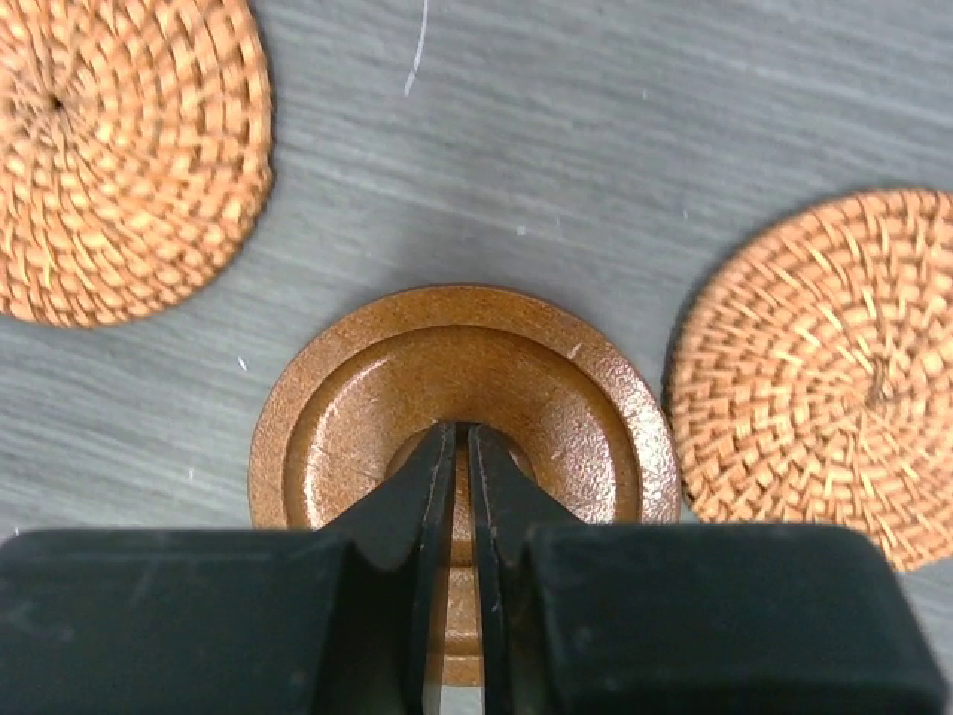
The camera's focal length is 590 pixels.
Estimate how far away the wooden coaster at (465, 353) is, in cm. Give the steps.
Physical span ≈ 9.7 cm
Edges: (264, 408), (654, 403)
Apparent span = √((654 − 264)² + (408 − 403)²) = 390 px
Distance from the camera = focal length × physical span ÷ apparent span = 590 × 9.7 ÷ 390 = 14.7 cm
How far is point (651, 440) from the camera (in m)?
0.142
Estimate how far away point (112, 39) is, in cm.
13.5
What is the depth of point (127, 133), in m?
0.140
